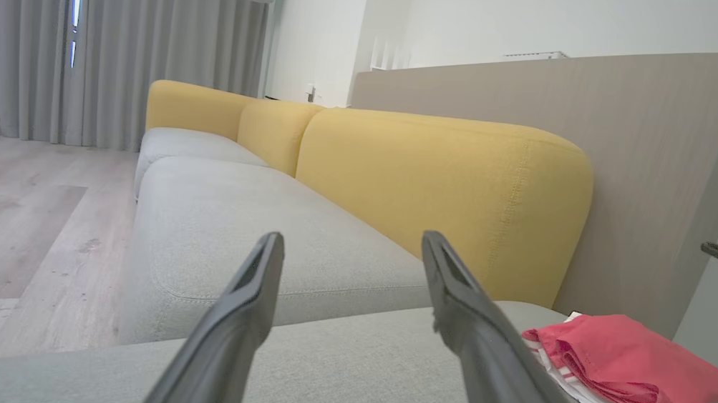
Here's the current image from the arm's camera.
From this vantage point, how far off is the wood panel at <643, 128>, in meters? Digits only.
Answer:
0.765
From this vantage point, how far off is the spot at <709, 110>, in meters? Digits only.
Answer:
0.672
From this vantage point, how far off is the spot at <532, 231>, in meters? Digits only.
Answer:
0.710
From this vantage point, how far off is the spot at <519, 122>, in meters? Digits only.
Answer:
1.026
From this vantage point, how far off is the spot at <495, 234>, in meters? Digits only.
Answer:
0.705
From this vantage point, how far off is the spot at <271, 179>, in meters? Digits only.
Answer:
1.189
